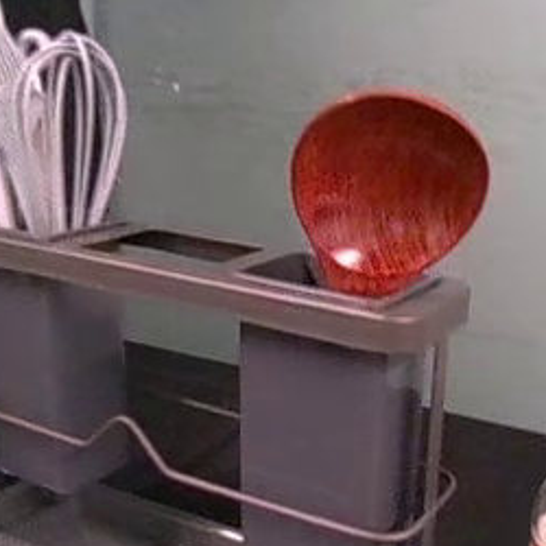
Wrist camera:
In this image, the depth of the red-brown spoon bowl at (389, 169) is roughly 0.273 meters.
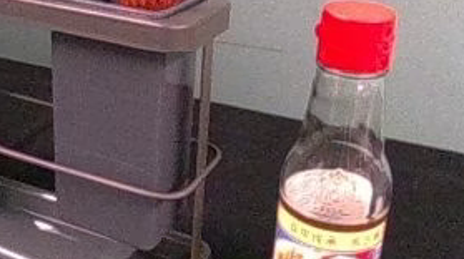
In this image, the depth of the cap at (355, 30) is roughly 0.225 meters.
